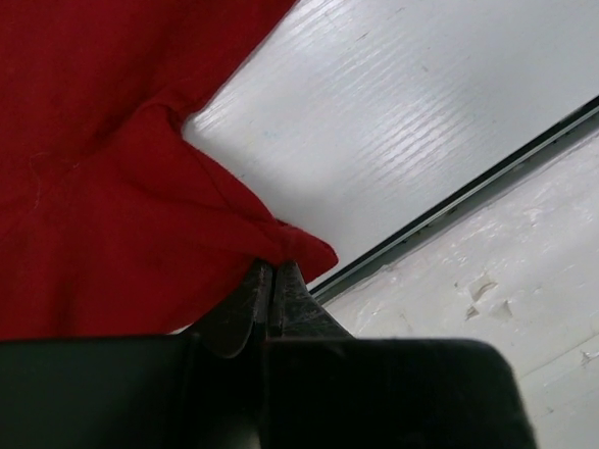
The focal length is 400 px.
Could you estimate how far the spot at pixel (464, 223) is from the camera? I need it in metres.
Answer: approx. 0.170 m
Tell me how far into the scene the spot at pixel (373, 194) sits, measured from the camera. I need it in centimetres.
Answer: approx. 16.6 cm
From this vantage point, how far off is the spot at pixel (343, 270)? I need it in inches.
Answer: approx. 6.9 in
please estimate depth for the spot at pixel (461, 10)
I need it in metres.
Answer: approx. 0.149 m
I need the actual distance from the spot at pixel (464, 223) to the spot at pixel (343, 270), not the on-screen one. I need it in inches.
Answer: approx. 2.2 in
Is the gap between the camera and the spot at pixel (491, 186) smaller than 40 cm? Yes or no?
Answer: yes
